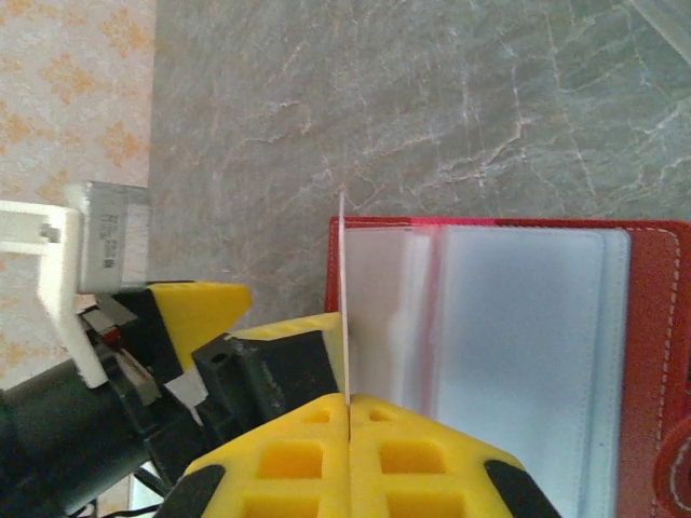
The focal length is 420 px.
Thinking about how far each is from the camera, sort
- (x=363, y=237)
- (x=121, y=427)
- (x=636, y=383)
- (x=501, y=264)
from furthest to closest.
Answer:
1. (x=363, y=237)
2. (x=121, y=427)
3. (x=501, y=264)
4. (x=636, y=383)

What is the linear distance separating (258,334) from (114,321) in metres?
0.075

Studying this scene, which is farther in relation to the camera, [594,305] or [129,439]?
[129,439]

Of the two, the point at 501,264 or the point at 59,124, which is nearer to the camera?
the point at 501,264

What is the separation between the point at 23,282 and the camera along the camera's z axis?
0.533 m

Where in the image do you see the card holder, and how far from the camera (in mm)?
(659, 313), 109 mm

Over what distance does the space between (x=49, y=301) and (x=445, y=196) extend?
6.14 inches

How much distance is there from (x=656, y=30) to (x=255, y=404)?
173mm

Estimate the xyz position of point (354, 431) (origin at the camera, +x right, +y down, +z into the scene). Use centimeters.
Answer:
(0.1, 3.1, 7.4)

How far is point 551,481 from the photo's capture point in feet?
0.424

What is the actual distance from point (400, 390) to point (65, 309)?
0.132 m

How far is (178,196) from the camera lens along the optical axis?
0.461 m

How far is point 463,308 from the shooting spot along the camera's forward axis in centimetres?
15.4

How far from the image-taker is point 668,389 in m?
0.107

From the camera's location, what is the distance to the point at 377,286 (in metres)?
0.191

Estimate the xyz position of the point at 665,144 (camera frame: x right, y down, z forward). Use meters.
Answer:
(0.086, -0.030, 0.114)

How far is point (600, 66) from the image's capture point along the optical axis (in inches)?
4.97

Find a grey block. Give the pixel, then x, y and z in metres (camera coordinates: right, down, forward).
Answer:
(109, 227), at (-0.092, -0.011, 0.161)

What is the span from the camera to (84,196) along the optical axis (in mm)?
154
